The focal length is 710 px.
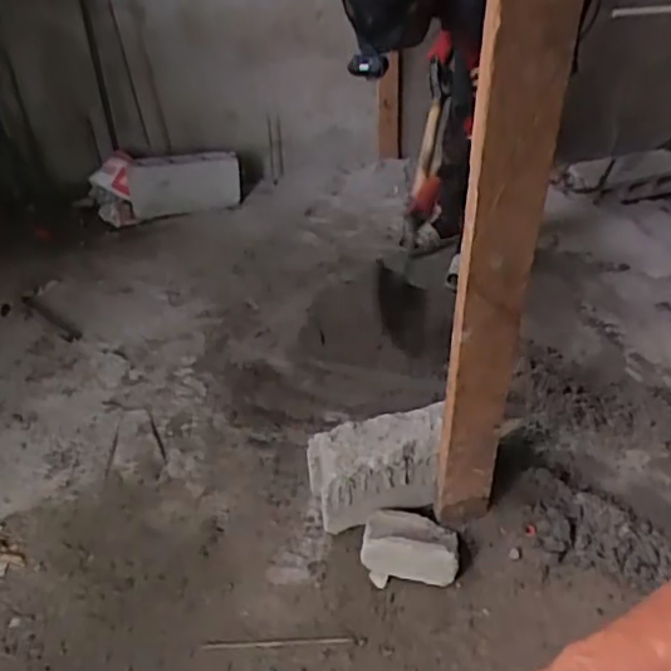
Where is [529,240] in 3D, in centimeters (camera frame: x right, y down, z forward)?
(30.7, -15.0, 112.0)

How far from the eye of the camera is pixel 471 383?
4.221 feet

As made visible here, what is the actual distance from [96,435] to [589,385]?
1.277m

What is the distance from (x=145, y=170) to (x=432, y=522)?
180.2 cm

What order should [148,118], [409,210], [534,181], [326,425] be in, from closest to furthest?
1. [534,181]
2. [326,425]
3. [409,210]
4. [148,118]

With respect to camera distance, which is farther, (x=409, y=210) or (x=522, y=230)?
(x=409, y=210)

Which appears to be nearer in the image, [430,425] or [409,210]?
[430,425]

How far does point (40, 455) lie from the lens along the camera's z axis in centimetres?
172.0

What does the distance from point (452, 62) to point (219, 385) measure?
1.372 m

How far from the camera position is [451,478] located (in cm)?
142.2

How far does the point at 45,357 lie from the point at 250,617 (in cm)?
100.8

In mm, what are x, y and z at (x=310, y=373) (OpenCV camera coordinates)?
(-67, 104, 1924)

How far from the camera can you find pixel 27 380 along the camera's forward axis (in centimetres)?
192.8

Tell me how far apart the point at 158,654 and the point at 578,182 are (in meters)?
2.228

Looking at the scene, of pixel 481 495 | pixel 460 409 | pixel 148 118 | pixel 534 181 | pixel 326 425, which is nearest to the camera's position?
pixel 534 181

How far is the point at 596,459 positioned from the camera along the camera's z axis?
170.2cm

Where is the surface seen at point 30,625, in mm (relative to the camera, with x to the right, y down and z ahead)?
(-593, 564, 1379)

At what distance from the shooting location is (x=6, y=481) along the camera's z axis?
165.5cm

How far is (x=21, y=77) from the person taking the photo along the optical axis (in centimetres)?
242.4

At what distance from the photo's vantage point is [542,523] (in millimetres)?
1526

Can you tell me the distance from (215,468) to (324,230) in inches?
46.23

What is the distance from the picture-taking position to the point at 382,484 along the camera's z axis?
4.849ft

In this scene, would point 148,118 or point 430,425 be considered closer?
point 430,425
